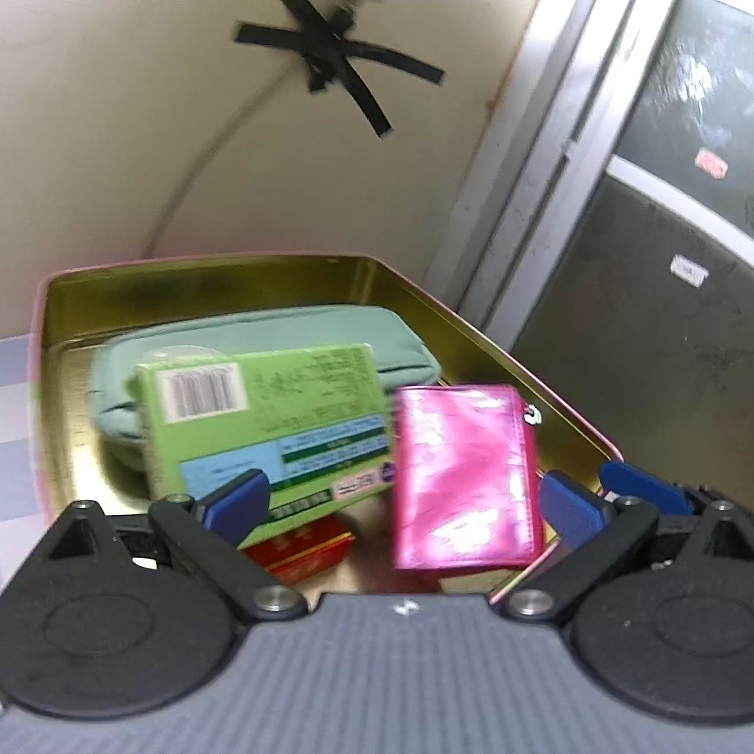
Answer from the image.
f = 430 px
- If one arm comes in from the left edge of the photo and another from the right, which arm is farther from the tin box @ (507,360), right or left?
= left
- Of the shiny pink wallet or the mint-green zip pouch, which one would someone be wrong to call the one on the left in this photo?
= the shiny pink wallet
- If the shiny pink wallet drifted to the left in the image and the small red packet @ (304,546) didn't move, would the two get closer horizontally?
= yes
